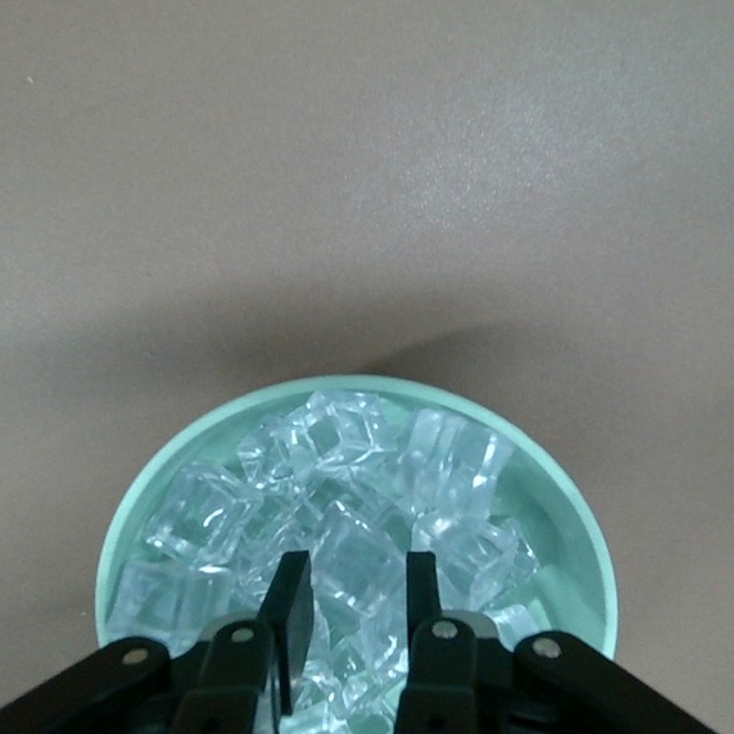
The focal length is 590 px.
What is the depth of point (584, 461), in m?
0.19
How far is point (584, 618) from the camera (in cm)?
15.9
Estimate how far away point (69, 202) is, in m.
0.18
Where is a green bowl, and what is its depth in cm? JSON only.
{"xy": [571, 597], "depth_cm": 16.2}
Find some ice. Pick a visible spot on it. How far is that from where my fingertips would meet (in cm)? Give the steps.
Where the fingertips would meet: at (357, 585), depth ≈ 16.4 cm
Ice: at (198, 526), depth ≈ 16.6 cm
Forward = object depth - fingertip depth = 16.6 - 16.4 = 0.2 cm
Right of the fingertips ≈ -4.5 cm
Down from the fingertips ≈ -1.6 cm
Straight-line distance = √(forward² + right² + down²) = √(0.2² + (-4.5)² + (-1.6)²) = 4.8 cm
